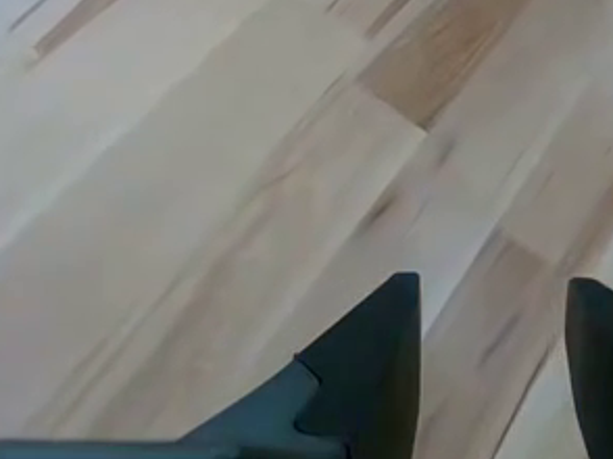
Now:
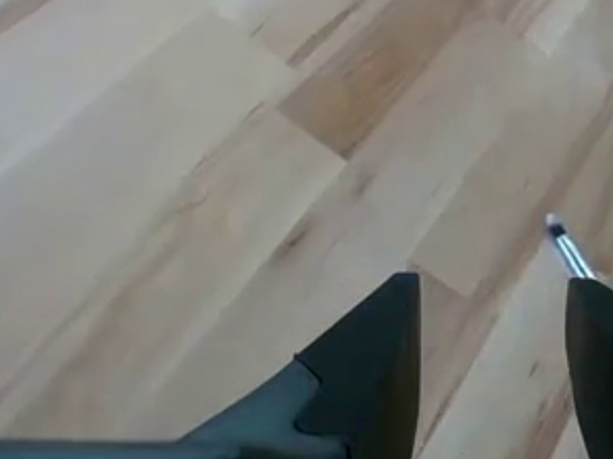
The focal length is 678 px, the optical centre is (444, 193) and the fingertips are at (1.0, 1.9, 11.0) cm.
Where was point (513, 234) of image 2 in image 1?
[600, 200]
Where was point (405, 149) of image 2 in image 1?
[485, 117]
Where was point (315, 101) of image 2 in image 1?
[393, 72]
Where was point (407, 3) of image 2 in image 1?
out of view
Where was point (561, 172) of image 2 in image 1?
out of view
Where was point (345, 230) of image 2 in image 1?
[429, 199]
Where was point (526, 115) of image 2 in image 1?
[608, 79]
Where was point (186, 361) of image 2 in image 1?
[281, 330]
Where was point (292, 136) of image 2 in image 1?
[373, 108]
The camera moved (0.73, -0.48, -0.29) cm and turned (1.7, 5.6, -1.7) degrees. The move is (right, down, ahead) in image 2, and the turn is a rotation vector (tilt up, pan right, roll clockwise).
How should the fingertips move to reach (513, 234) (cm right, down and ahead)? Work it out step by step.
In image 1: (600, 200)
Lens distortion: small
Without the rotation = (600, 200) rotated by (-1.7, -5.6, 1.7) degrees = (531, 223)
Shift in x = 531 - 513 = 18 px
Pixels from centre = 531 - 444 = 87 px
Depth = (focal length * move right - pixels from centre * move ahead) / shift = (678 * 0.73 - 87 * (-0.29)) / 18 = (494.94 - (-25.23)) / 18 = 520.17 / 18 = 28.9 cm
Right of the camera = (x - centre x) * depth / focal length = (513 - 444) * 28.9 / 678 = 2.9 cm
Down from the camera = (y - centre y) * depth / focal length = (234 - 193) * 28.9 / 678 = 1.7 cm
Offset = (right, down, depth) - fingertips = (2.9, 1.7, 28.9) - (1.0, 1.9, 11.0) = (1.9, -0.2, 17.9) cm
If I closed now, would that point be between the fingertips? no
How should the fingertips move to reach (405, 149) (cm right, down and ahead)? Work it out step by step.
In image 1: (485, 117)
Lens distortion: small
Without the rotation = (485, 117) rotated by (-1.7, -5.6, 1.7) degrees = (421, 138)
Shift in x = 421 - 405 = 16 px
Pixels from centre = 421 - 444 = -23 px
Depth = (focal length * move right - pixels from centre * move ahead) / shift = (678 * 0.73 - (-23) * (-0.29)) / 16 = (494.94 - 6.67) / 16 = 488.27 / 16 = 30.5 cm
Right of the camera = (x - centre x) * depth / focal length = (405 - 444) * 30.5 / 678 = -1.8 cm
Down from the camera = (y - centre y) * depth / focal length = (149 - 193) * 30.5 / 678 = -2.0 cm
Offset = (right, down, depth) - fingertips = (-1.8, -2.0, 30.5) - (1.0, 1.9, 11.0) = (-2.8, -3.9, 19.5) cm
If I closed now, would that point be between the fingertips? no
